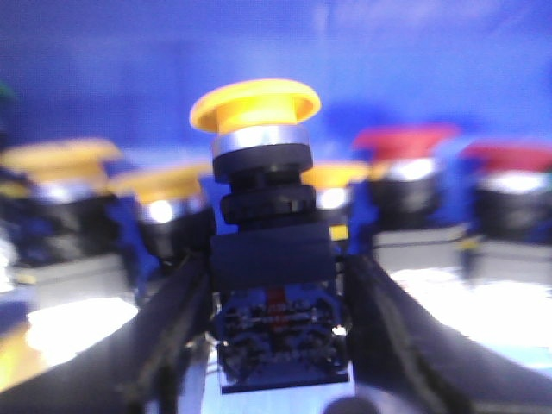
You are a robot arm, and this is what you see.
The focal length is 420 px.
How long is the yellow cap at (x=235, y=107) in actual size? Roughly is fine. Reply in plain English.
It's 4 cm long.
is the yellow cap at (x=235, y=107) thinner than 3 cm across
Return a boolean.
True
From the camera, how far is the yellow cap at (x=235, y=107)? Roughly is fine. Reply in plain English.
Around 12 cm.
